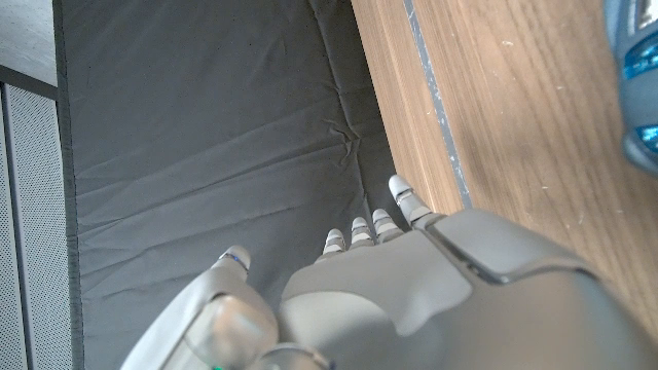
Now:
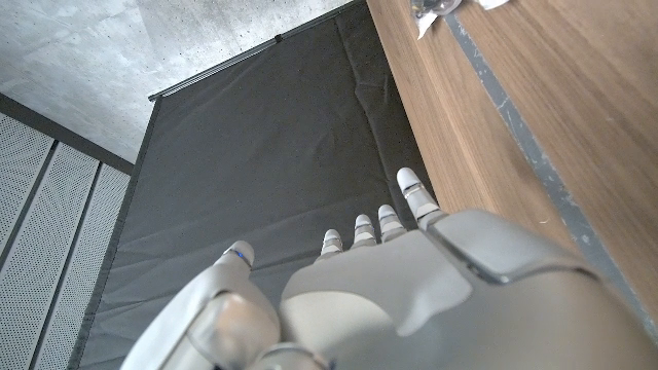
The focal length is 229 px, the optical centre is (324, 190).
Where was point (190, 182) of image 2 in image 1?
[135, 101]
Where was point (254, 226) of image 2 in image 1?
[216, 141]
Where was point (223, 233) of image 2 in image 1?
[186, 151]
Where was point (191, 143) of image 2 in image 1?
[122, 54]
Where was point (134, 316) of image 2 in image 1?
[118, 231]
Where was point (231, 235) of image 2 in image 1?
[194, 152]
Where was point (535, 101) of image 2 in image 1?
[427, 13]
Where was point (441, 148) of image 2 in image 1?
[380, 54]
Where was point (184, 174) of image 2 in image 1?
[125, 92]
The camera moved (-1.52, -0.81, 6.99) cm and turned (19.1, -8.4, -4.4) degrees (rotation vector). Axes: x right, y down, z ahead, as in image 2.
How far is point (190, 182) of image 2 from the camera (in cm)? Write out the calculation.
In image 1: (135, 101)
Lens distortion: small, but non-square pixels can throw off triangulation
Depth by eye ≈ 67.0 cm
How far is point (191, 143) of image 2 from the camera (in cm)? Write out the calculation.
In image 1: (122, 54)
Lens distortion: small, but non-square pixels can throw off triangulation
Depth by eye ≈ 75.2 cm
